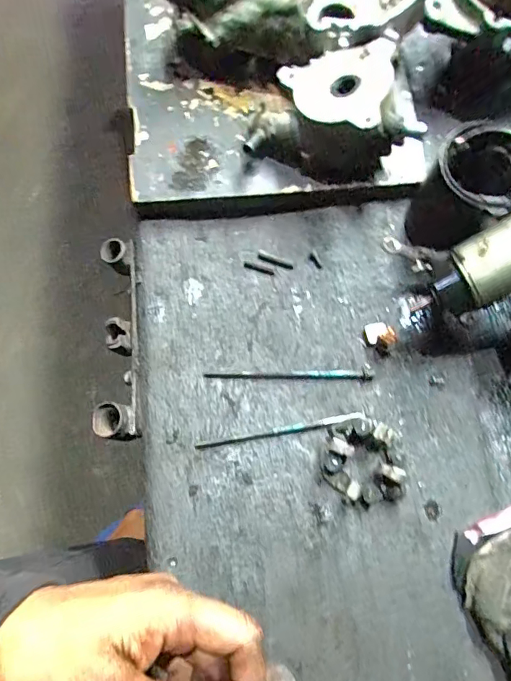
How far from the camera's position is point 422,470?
399 millimetres

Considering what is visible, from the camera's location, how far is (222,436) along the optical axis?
41.1 centimetres

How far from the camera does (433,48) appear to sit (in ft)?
1.79

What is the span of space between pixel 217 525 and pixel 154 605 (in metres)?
0.16

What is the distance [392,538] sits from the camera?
38.3 centimetres

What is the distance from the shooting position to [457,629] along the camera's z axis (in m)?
0.36

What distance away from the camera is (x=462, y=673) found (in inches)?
13.91

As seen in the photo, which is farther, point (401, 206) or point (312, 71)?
point (401, 206)

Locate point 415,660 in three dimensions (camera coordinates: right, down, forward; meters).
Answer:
(0.121, 0.242, 0.355)

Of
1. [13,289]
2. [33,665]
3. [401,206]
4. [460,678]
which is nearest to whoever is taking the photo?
[33,665]

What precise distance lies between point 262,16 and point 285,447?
1.218ft

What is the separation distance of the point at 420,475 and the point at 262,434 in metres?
0.14

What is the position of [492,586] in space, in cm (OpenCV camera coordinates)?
(17.8, 18.5, 35.3)

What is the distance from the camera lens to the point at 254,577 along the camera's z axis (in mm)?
380

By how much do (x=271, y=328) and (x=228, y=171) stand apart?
0.498ft

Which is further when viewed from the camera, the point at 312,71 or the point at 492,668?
the point at 312,71

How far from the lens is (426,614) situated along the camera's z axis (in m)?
0.36

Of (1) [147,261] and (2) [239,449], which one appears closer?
(2) [239,449]

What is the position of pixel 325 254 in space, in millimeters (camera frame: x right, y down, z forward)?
(67, -81, 462)

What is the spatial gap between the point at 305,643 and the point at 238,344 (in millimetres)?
248

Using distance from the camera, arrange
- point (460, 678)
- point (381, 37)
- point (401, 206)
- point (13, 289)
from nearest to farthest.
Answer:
point (460, 678) → point (381, 37) → point (401, 206) → point (13, 289)

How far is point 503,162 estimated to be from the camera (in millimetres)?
407

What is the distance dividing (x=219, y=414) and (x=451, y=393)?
204mm
